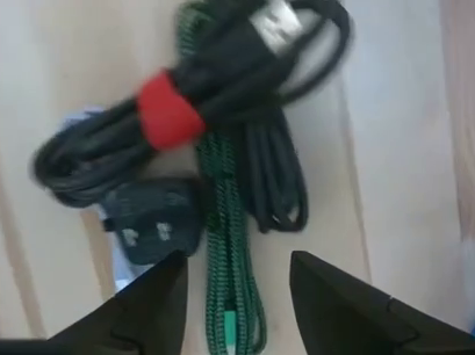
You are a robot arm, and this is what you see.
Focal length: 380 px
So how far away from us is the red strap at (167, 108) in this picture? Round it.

13 centimetres

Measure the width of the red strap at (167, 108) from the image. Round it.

2 centimetres

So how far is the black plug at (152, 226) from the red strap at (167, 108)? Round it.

4 centimetres

